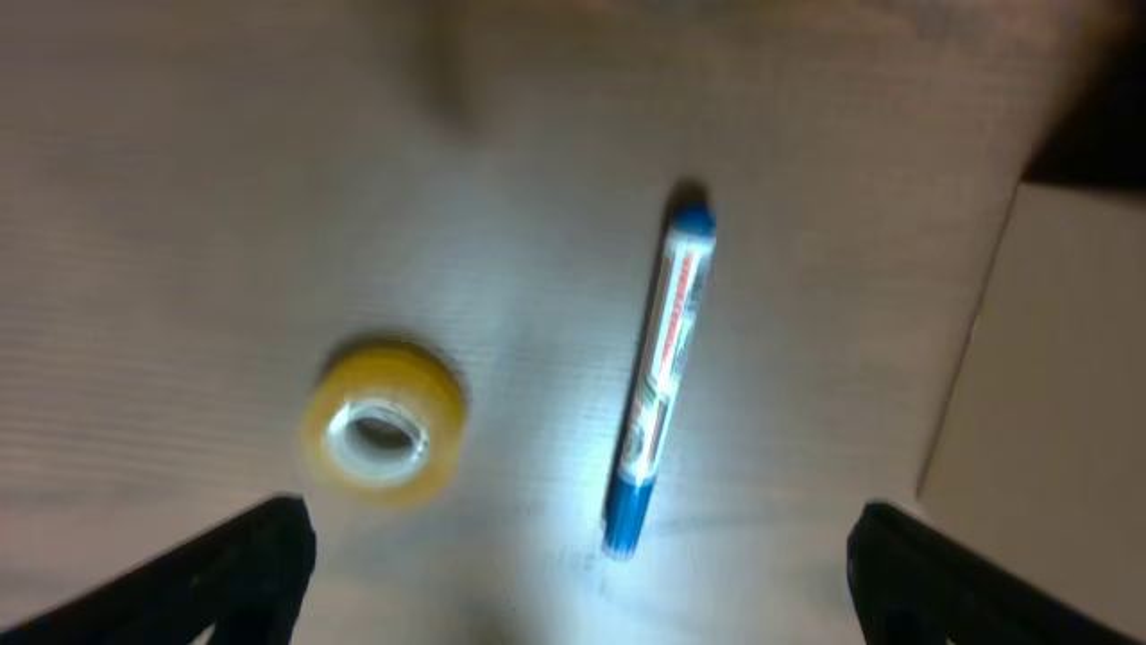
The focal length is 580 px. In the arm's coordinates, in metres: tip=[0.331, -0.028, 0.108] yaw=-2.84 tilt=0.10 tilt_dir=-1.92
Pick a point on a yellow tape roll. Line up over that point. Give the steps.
Yellow tape roll: at (384, 421)
Going straight down, the gripper lands at: (556, 294)
Gap right in the picture ≈ -0.064 m
Gap up in the picture ≈ -0.046 m
Picture right, in the arm's axes = (cos(yaw), sin(yaw)) = (cos(-2.84), sin(-2.84)) = (-0.955, -0.297)
Picture up, in the arm's axes = (-sin(yaw), cos(yaw)) = (0.297, -0.955)
Move = gap right × picture right + gap up × picture up = -0.064 × (-0.955, -0.297) + (-0.046) × (0.297, -0.955) = (0.047, 0.063) m
Target = tip + move = (0.331, -0.028) + (0.047, 0.063) = (0.378, 0.035) m
Distance to move = √(0.047² + 0.063²) = 0.079 m
Lined up already (within 0.02 m)? 0.079 ≥ 0.02, so no
